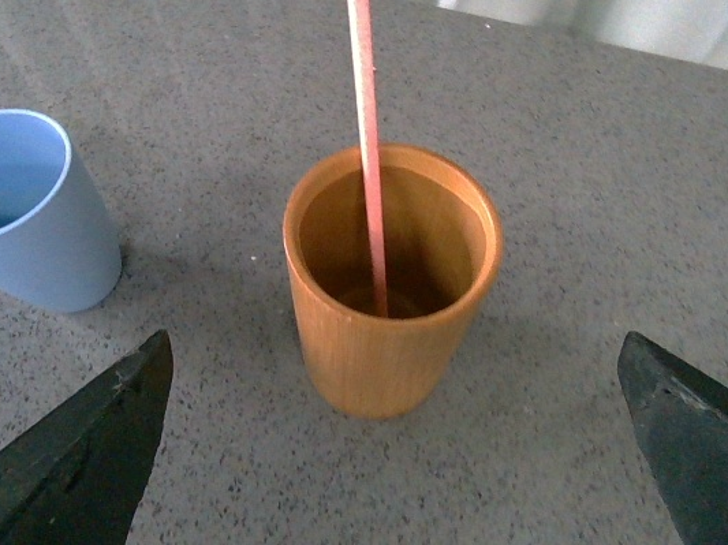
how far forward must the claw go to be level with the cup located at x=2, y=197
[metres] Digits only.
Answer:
0.185
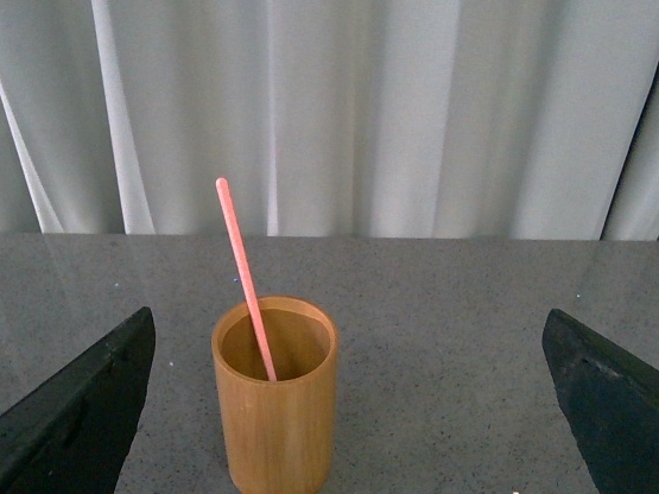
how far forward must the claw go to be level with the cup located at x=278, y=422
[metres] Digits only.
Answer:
0.111
